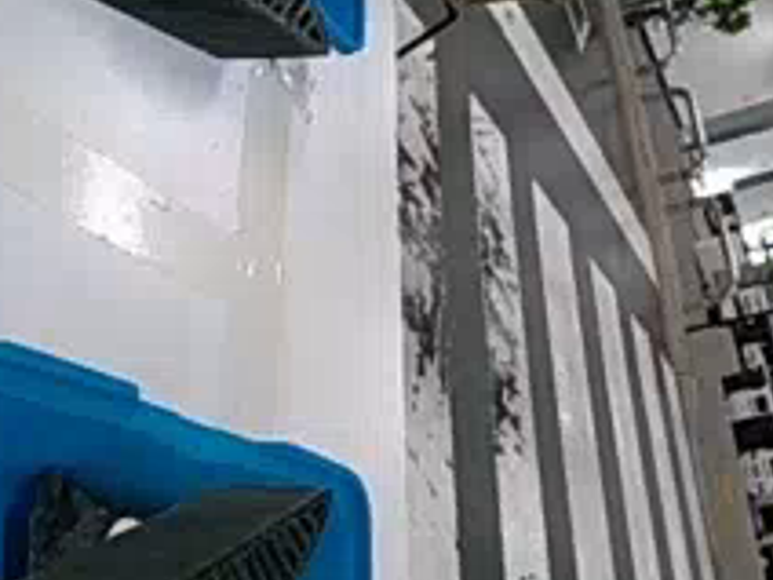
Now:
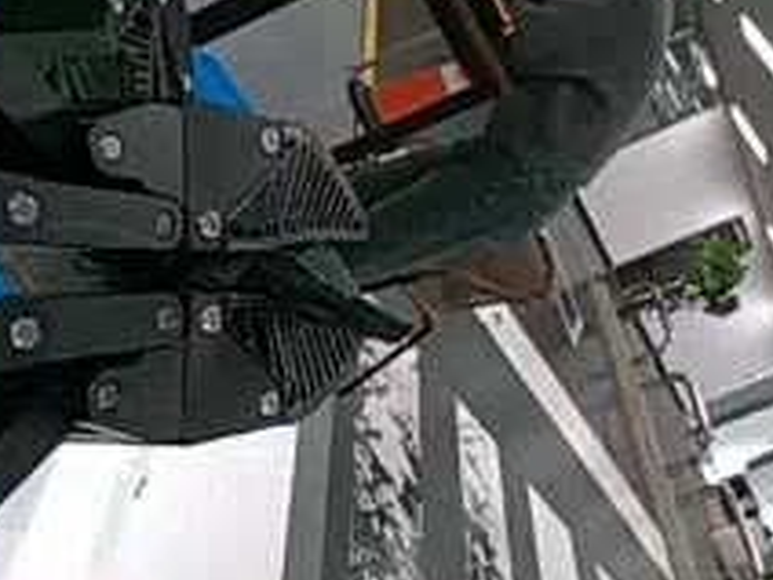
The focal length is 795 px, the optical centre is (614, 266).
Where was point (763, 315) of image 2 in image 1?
[772, 36]
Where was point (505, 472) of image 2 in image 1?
[512, 166]
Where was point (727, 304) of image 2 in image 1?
[737, 21]
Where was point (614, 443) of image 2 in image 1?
[612, 149]
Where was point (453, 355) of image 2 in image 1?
[471, 51]
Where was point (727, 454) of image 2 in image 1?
[717, 173]
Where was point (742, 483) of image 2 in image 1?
[727, 200]
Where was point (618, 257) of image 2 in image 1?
out of view
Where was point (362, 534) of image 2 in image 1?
hidden
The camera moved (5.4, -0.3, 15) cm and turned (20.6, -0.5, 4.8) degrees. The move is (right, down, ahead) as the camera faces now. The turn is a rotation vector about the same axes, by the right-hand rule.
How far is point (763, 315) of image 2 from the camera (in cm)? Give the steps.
Same point in image 1: (772, 36)
Lens distortion: small
Corrected for the turn = (772, 36) rotated by (-20.6, 0.5, -4.8) degrees = (766, 315)
Shift in x = 766 - 763 = 3 px, too small to triangulate
Estimated depth ~ 816.5 cm
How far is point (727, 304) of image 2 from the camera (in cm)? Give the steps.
Same point in image 1: (737, 21)
Lens distortion: small
Corrected for the turn = (737, 21) rotated by (-20.6, 0.5, -4.8) degrees = (730, 305)
Shift in x = 730 - 727 = 3 px, too small to triangulate
Estimated depth ~ 820.0 cm
